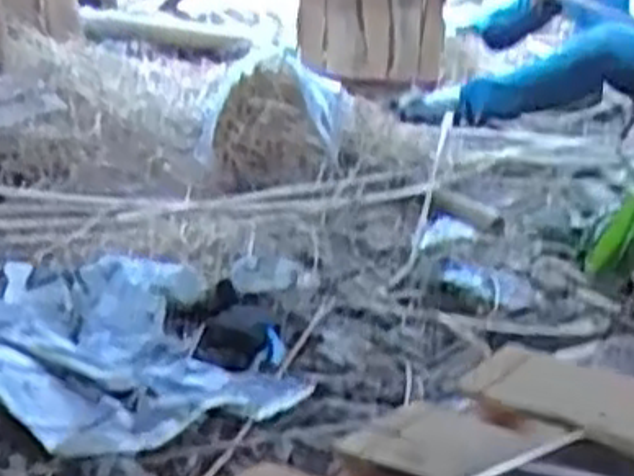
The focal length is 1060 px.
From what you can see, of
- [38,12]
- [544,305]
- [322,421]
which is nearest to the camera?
[322,421]

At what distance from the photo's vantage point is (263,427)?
1.211 m

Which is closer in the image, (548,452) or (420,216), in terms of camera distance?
(548,452)

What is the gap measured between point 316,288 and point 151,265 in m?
0.230

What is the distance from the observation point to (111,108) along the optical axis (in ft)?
6.734

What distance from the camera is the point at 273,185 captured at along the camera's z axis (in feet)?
5.950

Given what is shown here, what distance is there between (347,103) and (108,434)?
0.877 meters

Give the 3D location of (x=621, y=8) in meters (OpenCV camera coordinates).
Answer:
(0.659, -0.499, 2.261)

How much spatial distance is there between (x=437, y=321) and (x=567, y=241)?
31.1cm

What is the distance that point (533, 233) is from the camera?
172.2 centimetres

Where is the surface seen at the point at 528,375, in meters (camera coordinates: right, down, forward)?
(0.151, 0.098, 0.746)

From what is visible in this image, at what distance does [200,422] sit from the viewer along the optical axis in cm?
121.7

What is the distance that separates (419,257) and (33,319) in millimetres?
567

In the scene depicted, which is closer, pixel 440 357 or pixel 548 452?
pixel 548 452

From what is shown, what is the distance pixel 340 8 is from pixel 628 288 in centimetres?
107.0

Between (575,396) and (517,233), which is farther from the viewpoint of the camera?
(517,233)

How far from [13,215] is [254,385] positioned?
2.012 ft

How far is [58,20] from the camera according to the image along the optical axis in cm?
247.1

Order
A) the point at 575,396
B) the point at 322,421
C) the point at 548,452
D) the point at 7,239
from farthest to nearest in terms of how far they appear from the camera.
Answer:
the point at 7,239 → the point at 322,421 → the point at 575,396 → the point at 548,452

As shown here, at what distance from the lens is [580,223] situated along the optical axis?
1.745 metres

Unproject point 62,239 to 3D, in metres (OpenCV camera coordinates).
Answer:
(-0.375, 0.005, 1.689)

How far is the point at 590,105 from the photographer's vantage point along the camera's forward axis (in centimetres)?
221.8

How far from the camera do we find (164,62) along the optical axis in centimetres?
251.6
